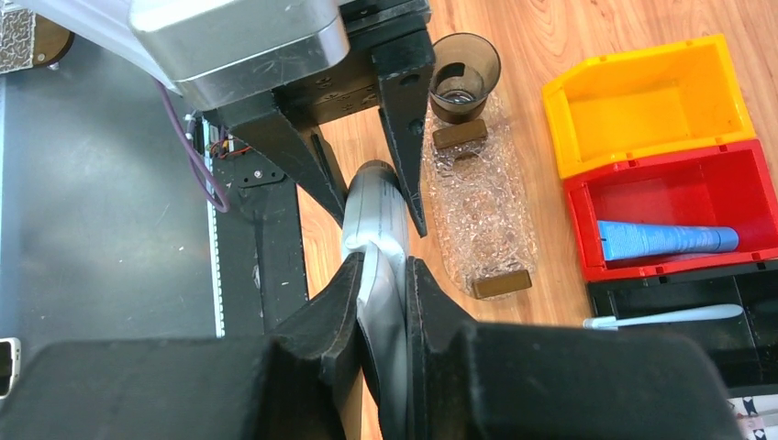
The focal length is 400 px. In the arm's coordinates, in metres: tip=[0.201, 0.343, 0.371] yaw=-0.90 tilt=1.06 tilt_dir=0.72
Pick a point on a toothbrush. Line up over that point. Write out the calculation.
Toothbrush: pixel (661, 316)
Going straight down, the gripper lands at: (411, 283)
Error right in the image ≈ 0.268 m
Error up in the image ≈ -0.038 m
Image right, in the arm's axes = (cos(yaw), sin(yaw)) = (cos(-0.90), sin(-0.90)) = (0.622, -0.783)
Image up, in the arm's axes = (-sin(yaw), cos(yaw)) = (0.783, 0.622)
Move = error right × image right + error up × image up = 0.268 × (0.622, -0.783) + (-0.038) × (0.783, 0.622) = (0.137, -0.233) m
Goal = tip + move = (0.201, 0.343) + (0.137, -0.233) = (0.338, 0.110) m
Length of the move = √(0.137² + (-0.233)²) = 0.270 m
Lined up to begin with (within 0.02 m)? 0.270 ≥ 0.02, so no
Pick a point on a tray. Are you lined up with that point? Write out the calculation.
Tray: pixel (477, 193)
Going straight down, the gripper lands at: (411, 283)
Error right in the image ≈ 0.086 m
Error up in the image ≈ 0.112 m
Image right, in the arm's axes = (cos(yaw), sin(yaw)) = (cos(-0.90), sin(-0.90)) = (0.622, -0.783)
Image up, in the arm's axes = (-sin(yaw), cos(yaw)) = (0.783, 0.622)
Move = error right × image right + error up × image up = 0.086 × (0.622, -0.783) + 0.112 × (0.783, 0.622) = (0.141, 0.002) m
Goal = tip + move = (0.201, 0.343) + (0.141, 0.002) = (0.342, 0.345) m
Length of the move = √(0.141² + 0.002²) = 0.141 m
Lined up (within 0.02 m)? 0.141 ≥ 0.02, so no
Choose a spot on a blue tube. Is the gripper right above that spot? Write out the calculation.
Blue tube: pixel (665, 240)
Going straight down, the gripper lands at: (411, 283)
Error right in the image ≈ 0.280 m
Error up in the image ≈ 0.044 m
Image right, in the arm's axes = (cos(yaw), sin(yaw)) = (cos(-0.90), sin(-0.90)) = (0.622, -0.783)
Image up, in the arm's axes = (-sin(yaw), cos(yaw)) = (0.783, 0.622)
Move = error right × image right + error up × image up = 0.280 × (0.622, -0.783) + 0.044 × (0.783, 0.622) = (0.209, -0.192) m
Goal = tip + move = (0.201, 0.343) + (0.209, -0.192) = (0.410, 0.151) m
Length of the move = √(0.209² + (-0.192)²) = 0.284 m
Lined up (within 0.02 m)? 0.284 ≥ 0.02, so no
